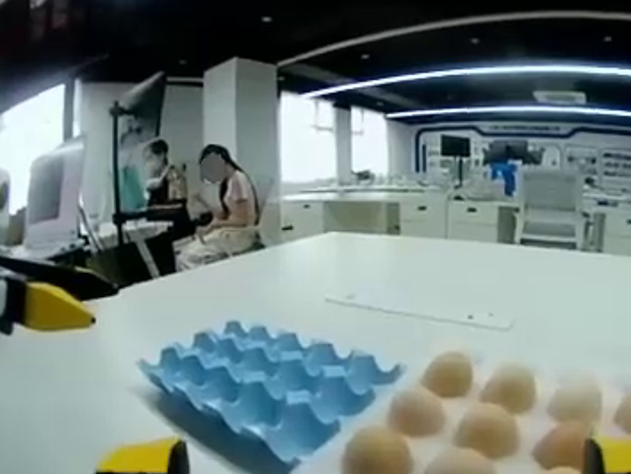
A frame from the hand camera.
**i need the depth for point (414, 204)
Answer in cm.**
281.0

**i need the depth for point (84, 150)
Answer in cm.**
72.3

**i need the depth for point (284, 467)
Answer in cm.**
23.1

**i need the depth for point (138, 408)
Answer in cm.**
31.1

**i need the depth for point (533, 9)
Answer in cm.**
266.6

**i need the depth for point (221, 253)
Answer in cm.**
242.1

